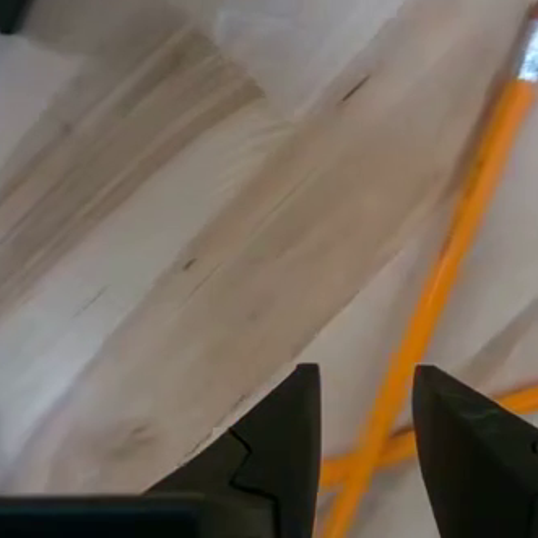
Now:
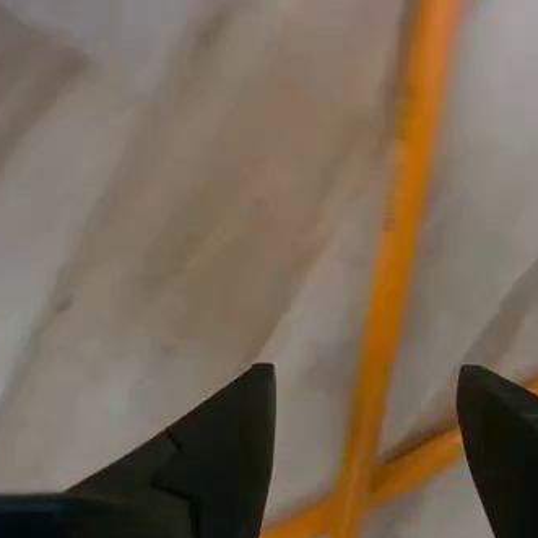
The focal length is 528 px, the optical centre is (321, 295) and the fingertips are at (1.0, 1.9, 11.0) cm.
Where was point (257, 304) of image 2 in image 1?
[327, 295]
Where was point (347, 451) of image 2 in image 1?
[368, 420]
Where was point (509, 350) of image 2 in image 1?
[502, 365]
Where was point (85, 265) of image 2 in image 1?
[210, 240]
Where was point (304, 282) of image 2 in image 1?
[366, 284]
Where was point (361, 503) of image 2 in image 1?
[371, 467]
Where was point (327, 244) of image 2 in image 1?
[391, 259]
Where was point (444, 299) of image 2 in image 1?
[463, 320]
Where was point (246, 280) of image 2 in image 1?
[324, 274]
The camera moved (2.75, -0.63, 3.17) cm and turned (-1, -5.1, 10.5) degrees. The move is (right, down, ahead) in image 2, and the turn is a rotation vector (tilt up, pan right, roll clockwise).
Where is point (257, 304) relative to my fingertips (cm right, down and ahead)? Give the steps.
In image 1: (327, 295)
Lens distortion: small
Without the rotation = (327, 295) rotated by (1, 5.1, -10.5) degrees = (373, 280)
Shift in x = 373 - 257 = 116 px
Pixels from centre = 373 - 321 = 52 px
Depth = (focal length * move right - pixels from centre * move ahead) / shift = (528 * 2.75 - 52 * 3.17) / 116 = (1452 - 164.84) / 116 = 1287.16 / 116 = 11.1 cm
Right of the camera = (x - centre x) * depth / focal length = (257 - 321) * 11.1 / 528 = -1.3 cm
Down from the camera = (y - centre y) * depth / focal length = (304 - 295) * 11.1 / 528 = 0.2 cm
Offset = (right, down, depth) - fingertips = (-1.3, 0.2, 11.1) - (1.0, 1.9, 11.0) = (-2.3, -1.7, 0.1) cm
Between the fingers? maybe
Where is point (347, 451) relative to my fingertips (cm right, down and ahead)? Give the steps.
In image 1: (368, 420)
Lens distortion: small
Without the rotation = (368, 420) rotated by (1, 5.1, -10.5) degrees = (437, 397)
Shift in x = 437 - 347 = 90 px
Pixels from centre = 437 - 321 = 116 px
Depth = (focal length * move right - pixels from centre * move ahead) / shift = (528 * 2.75 - 116 * 3.17) / 90 = (1452 - 367.72) / 90 = 1084.28 / 90 = 12.0 cm
Right of the camera = (x - centre x) * depth / focal length = (347 - 321) * 12.0 / 528 = 0.6 cm
Down from the camera = (y - centre y) * depth / focal length = (451 - 295) * 12.0 / 528 = 3.5 cm
Offset = (right, down, depth) - fingertips = (0.6, 3.5, 12.0) - (1.0, 1.9, 11.0) = (-0.4, 1.6, 1.0) cm
Between the fingers? no
